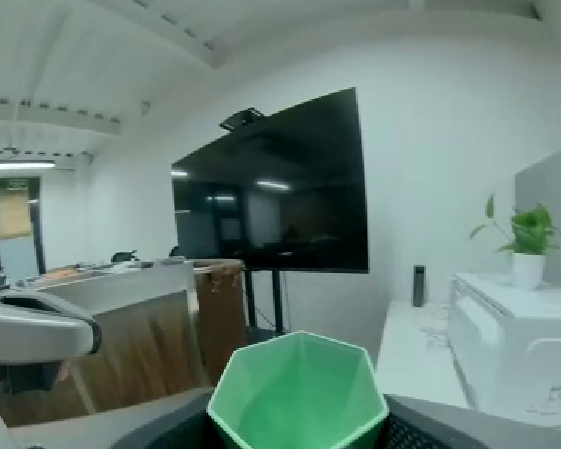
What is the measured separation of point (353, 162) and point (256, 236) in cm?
54.2

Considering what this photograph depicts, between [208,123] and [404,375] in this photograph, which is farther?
[208,123]

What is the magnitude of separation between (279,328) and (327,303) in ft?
1.208

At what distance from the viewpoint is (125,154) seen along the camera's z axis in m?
2.601

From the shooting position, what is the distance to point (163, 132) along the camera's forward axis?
221.8 cm

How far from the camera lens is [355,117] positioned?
79.0 centimetres

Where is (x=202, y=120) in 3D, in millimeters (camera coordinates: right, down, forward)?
(-678, -928, 1954)

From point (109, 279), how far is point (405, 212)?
1.321 m

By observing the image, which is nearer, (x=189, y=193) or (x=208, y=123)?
(x=189, y=193)

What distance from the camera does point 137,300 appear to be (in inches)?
18.98

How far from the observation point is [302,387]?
0.092 meters

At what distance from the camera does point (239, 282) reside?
881 mm

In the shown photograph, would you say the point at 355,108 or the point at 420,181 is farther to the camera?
the point at 420,181

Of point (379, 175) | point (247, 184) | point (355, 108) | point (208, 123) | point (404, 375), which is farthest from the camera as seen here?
point (208, 123)

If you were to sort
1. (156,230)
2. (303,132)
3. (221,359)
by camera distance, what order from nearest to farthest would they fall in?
1. (221,359)
2. (303,132)
3. (156,230)

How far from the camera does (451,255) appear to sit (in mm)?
1028

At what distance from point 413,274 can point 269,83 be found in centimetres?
166.4

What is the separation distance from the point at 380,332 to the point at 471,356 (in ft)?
3.072

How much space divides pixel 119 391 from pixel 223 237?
34.90 inches

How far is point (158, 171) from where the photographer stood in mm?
2228

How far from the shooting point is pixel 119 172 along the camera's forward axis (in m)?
2.658

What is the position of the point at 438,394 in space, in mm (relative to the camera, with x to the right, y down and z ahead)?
(374, 381, 348)

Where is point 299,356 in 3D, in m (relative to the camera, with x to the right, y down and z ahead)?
(0.008, 0.063, 0.094)
